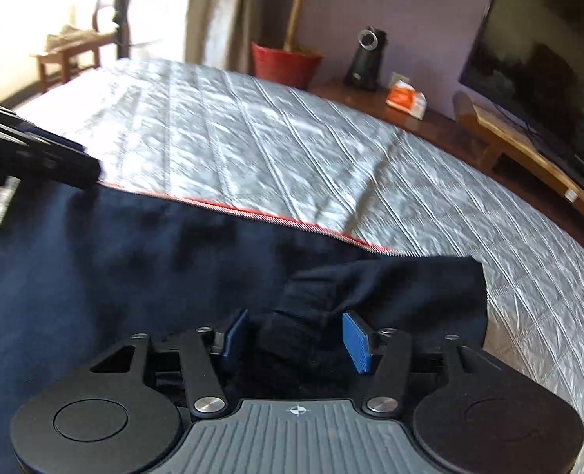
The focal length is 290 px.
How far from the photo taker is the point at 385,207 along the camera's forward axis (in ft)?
0.908

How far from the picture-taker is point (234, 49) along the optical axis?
0.876 metres

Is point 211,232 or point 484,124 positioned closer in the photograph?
point 211,232

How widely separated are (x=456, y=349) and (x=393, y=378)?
29 mm

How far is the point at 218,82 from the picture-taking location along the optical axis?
47.8 cm

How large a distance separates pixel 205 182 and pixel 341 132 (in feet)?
0.704

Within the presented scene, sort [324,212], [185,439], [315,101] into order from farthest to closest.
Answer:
1. [315,101]
2. [324,212]
3. [185,439]

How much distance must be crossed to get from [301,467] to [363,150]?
36.2 cm

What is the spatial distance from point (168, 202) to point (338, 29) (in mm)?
1079

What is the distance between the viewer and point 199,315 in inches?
5.49

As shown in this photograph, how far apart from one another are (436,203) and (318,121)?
0.666ft

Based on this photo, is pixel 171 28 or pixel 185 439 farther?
pixel 171 28

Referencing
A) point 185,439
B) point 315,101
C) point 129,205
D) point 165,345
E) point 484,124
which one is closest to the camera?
point 185,439

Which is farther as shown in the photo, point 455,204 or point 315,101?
point 315,101

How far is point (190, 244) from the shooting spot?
7.13 inches

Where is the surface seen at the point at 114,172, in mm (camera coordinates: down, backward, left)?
(-66, -248, 177)

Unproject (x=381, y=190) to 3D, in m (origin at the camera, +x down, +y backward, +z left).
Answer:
(-0.050, -0.296, -0.095)

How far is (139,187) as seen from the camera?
237 millimetres

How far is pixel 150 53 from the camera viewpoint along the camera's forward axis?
0.810 meters

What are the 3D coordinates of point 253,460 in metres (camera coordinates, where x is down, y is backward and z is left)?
(0.038, -0.038, 0.007)

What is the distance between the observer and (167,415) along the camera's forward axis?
48mm

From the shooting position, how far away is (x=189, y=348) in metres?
0.080

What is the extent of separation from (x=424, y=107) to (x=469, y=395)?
103.9cm
